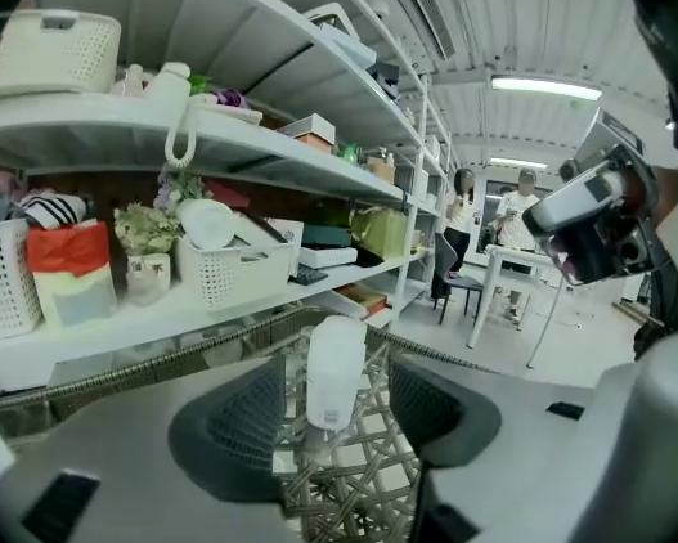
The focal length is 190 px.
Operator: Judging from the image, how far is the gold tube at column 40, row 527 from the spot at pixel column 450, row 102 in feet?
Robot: There isn't a gold tube in this view.
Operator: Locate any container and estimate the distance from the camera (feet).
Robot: column 333, row 372, 0.5 feet
